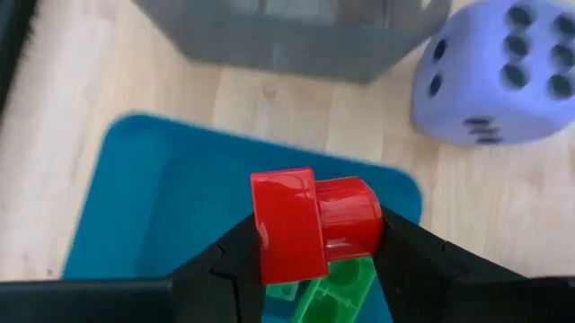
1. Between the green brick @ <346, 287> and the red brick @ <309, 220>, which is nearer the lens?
The red brick is closest.
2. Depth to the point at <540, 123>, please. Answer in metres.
Estimated at 0.175 metres.
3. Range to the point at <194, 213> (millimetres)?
Looks like 222 millimetres.
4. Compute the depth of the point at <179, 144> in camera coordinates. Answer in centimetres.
Around 20.8 centimetres.
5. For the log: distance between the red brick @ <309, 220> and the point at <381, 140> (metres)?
Estimated: 0.171 metres.
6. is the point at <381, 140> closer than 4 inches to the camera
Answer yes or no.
no
